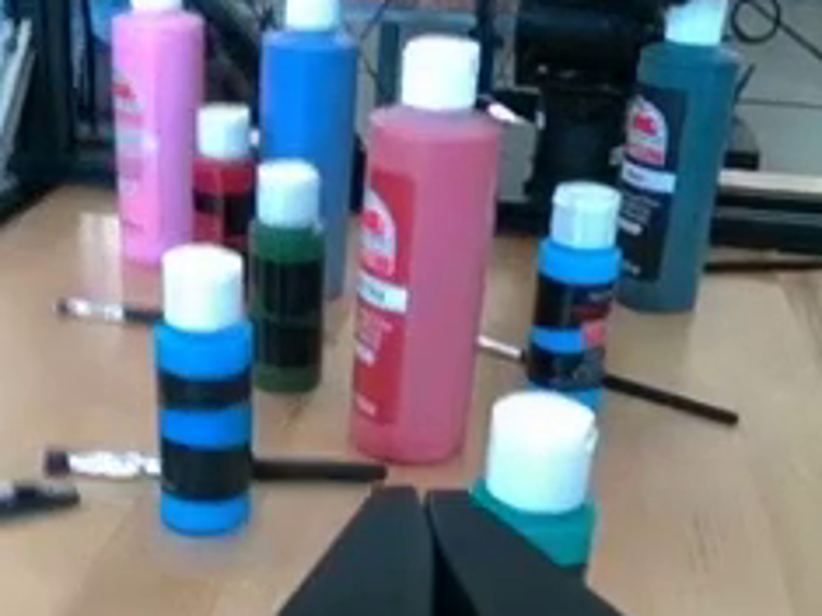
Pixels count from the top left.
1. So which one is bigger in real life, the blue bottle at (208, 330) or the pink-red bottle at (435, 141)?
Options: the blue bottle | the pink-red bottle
the pink-red bottle
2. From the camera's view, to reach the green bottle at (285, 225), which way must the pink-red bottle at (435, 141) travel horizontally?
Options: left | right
left
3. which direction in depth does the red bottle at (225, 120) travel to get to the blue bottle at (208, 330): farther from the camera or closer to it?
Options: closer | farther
closer
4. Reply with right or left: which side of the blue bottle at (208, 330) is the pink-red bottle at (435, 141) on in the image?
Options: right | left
right
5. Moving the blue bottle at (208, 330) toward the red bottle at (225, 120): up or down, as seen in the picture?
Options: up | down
up
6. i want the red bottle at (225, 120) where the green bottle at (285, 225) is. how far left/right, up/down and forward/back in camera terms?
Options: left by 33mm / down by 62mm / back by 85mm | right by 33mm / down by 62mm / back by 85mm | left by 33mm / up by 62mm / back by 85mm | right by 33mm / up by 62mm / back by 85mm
right by 33mm / down by 62mm / back by 85mm
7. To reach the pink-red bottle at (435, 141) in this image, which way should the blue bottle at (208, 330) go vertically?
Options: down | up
up
